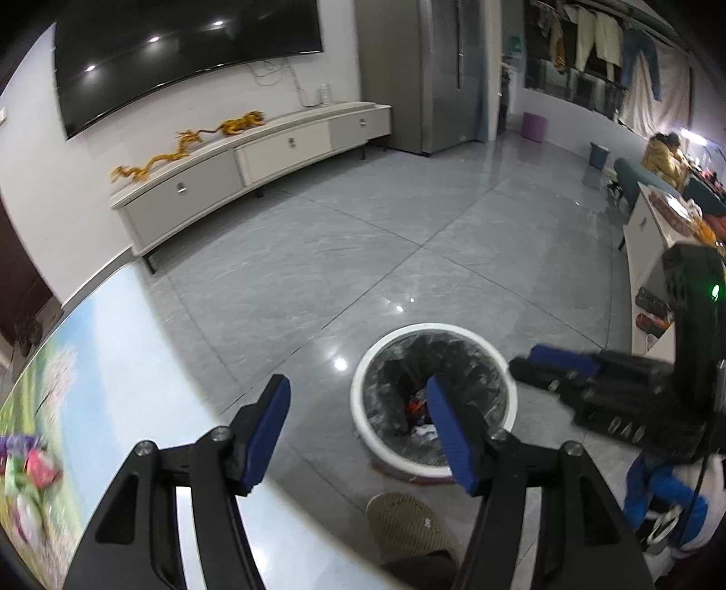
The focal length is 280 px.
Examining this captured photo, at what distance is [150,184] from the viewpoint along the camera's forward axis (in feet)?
2.82

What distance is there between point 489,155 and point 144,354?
2491 millimetres

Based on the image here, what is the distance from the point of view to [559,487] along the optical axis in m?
0.05

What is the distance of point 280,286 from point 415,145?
4.992ft

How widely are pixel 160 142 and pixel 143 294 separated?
4.241 ft

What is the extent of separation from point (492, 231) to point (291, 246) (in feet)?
2.86

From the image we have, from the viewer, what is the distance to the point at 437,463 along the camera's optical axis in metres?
0.31

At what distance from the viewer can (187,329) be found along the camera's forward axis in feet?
2.71

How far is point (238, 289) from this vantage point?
3.086 feet

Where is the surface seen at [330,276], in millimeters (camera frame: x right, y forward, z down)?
(-100, 950, -101)

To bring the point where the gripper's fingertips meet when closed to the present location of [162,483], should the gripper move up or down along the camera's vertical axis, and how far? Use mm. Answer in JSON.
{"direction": "down", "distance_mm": 19}

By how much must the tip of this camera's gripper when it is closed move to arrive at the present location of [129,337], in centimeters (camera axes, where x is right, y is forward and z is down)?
(-24.3, 8.8, -0.1)

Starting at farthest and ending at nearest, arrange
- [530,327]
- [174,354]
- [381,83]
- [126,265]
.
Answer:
[381,83] → [530,327] → [126,265] → [174,354]

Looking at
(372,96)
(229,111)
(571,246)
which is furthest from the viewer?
(372,96)

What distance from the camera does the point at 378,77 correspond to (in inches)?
59.83

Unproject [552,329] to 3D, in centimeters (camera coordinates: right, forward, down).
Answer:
(61.9, 73.4, 7.7)

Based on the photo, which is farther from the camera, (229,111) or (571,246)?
(229,111)

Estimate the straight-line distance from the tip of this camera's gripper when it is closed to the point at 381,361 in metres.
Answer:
0.29

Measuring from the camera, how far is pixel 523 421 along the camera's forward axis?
1.842 ft

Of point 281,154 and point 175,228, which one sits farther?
point 281,154

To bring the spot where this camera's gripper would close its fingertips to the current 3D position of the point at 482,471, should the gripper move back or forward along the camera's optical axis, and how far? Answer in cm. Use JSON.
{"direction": "back", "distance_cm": 6.7}

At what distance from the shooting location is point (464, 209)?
1230 mm

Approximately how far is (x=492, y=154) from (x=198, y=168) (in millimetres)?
2177

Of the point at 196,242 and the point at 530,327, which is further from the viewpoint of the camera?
the point at 196,242

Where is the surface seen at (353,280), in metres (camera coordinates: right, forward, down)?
(-0.019, 0.931, -0.083)

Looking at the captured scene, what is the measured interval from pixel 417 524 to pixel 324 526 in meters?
0.20

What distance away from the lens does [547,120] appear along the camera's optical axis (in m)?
2.43
